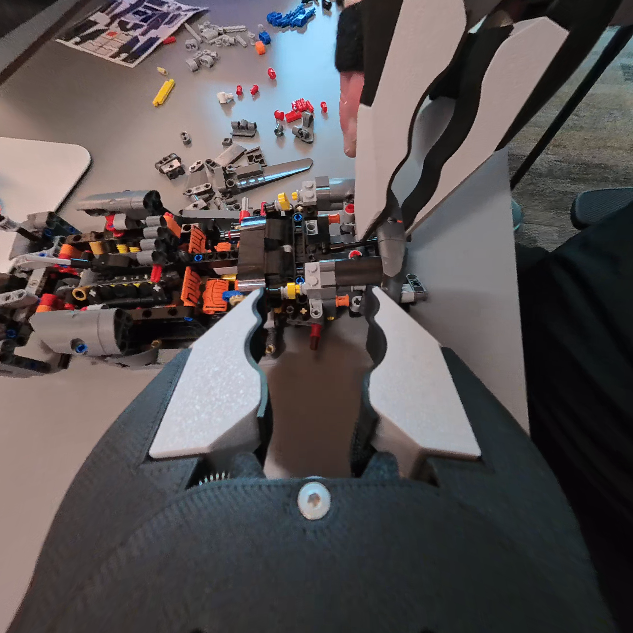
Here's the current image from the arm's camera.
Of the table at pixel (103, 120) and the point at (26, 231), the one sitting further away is the table at pixel (103, 120).
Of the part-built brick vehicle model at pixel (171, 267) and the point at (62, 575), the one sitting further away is the part-built brick vehicle model at pixel (171, 267).
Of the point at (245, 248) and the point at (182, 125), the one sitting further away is the point at (182, 125).
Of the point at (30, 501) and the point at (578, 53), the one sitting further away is the point at (30, 501).
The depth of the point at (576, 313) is 8.5 inches.
